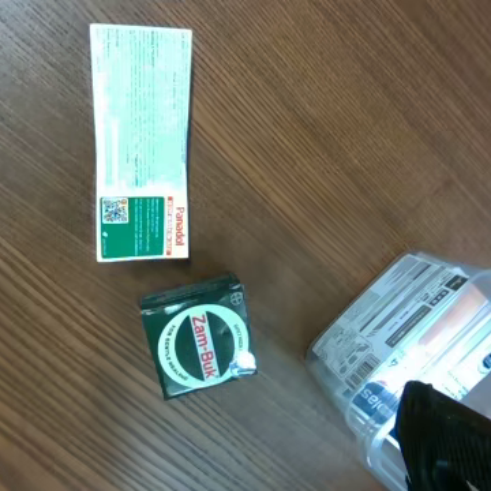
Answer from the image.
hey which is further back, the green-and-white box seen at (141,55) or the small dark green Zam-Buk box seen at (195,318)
the small dark green Zam-Buk box
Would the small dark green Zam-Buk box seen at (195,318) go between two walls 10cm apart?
yes
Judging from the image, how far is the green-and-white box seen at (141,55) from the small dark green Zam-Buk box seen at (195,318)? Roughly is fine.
0.14m
